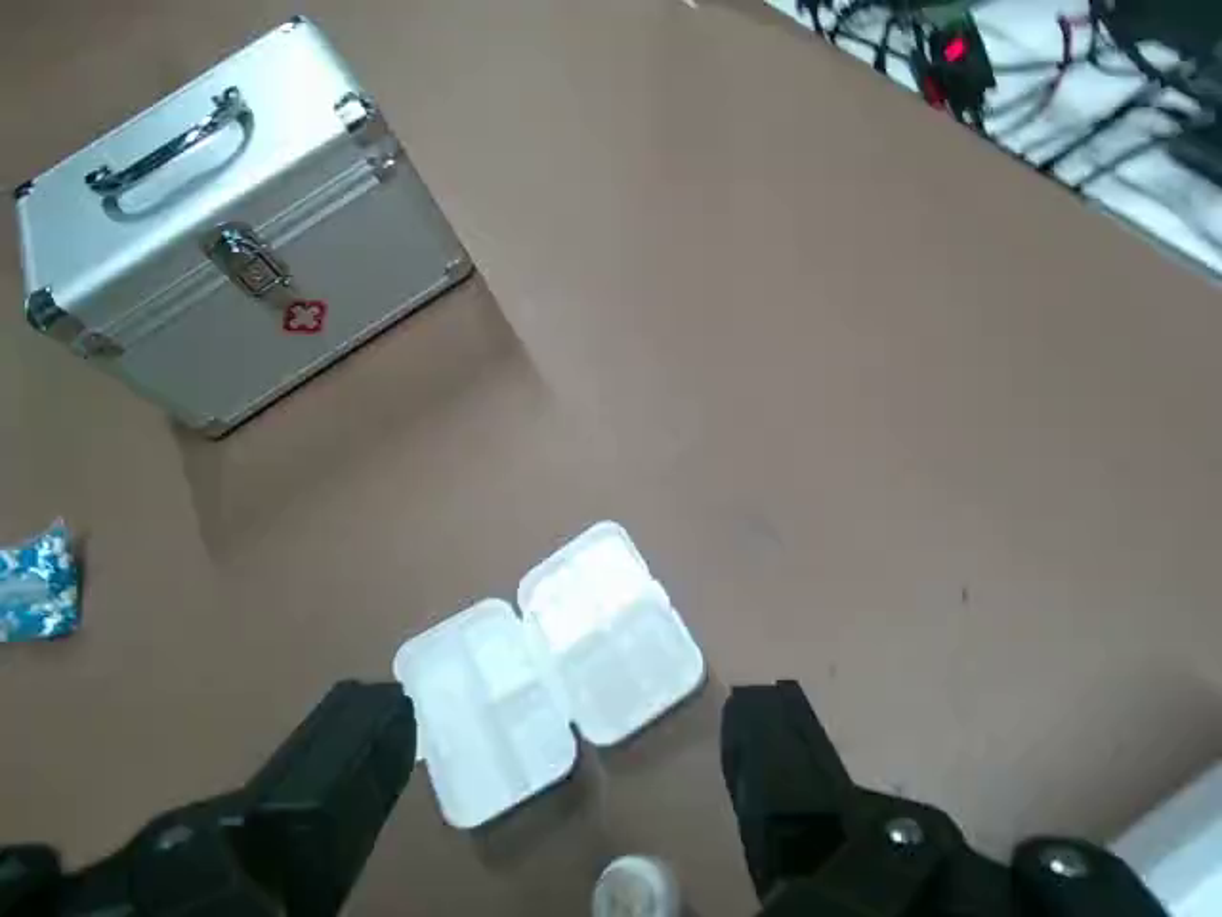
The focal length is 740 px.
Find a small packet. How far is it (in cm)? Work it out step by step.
Position in the image: (37, 583)
Opposite edges: (42, 533), (42, 639)
Span in pixels = 639 - 533 = 106 px
Actual span ≈ 7.4 cm
Depth = focal length * actual span / span in pixels = 740 * 7.4 / 106 = 51.7 cm
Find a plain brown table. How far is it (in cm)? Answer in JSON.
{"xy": [900, 363], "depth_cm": 44.9}
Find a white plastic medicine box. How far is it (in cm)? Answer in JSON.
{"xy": [556, 669], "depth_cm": 40.2}
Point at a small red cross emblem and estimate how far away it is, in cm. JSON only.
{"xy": [302, 318], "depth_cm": 52.5}
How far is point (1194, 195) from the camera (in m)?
0.46
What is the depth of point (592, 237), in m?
0.57
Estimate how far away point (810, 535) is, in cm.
41.4
